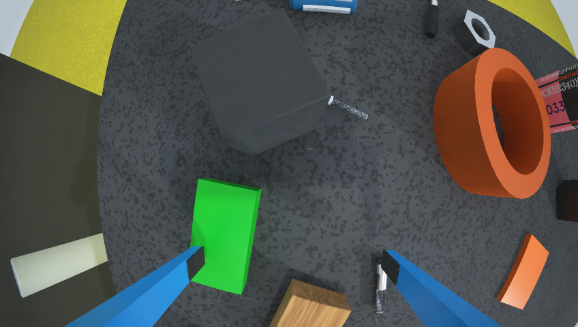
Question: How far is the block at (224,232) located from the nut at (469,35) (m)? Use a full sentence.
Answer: The actual distance between the block at (224,232) and the nut at (469,35) is close to 0.247 meters.

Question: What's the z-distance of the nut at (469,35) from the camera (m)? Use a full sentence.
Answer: The nut at (469,35) has a depth from the camera of 0.128 meters.

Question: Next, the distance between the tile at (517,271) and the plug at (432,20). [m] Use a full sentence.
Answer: Between the tile at (517,271) and the plug at (432,20), the distance is 0.260 meters.

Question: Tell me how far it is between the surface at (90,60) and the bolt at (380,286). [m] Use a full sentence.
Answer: distance from the surface at (90,60) to the bolt at (380,286) is roughly 2.025 meters

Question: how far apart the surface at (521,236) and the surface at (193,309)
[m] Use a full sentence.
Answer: The surface at (521,236) and the surface at (193,309) sit about 0.318 meters from each other.

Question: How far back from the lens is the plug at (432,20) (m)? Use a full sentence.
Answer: The estimated depth of the plug at (432,20) from the camera is 0.135 meters.

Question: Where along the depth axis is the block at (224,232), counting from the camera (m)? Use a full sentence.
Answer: The camera is separated from the block at (224,232) by 0.123 meters.

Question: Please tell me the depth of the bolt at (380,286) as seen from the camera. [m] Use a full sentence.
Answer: The bolt at (380,286) lies at roughly 0.129 meters from the camera.

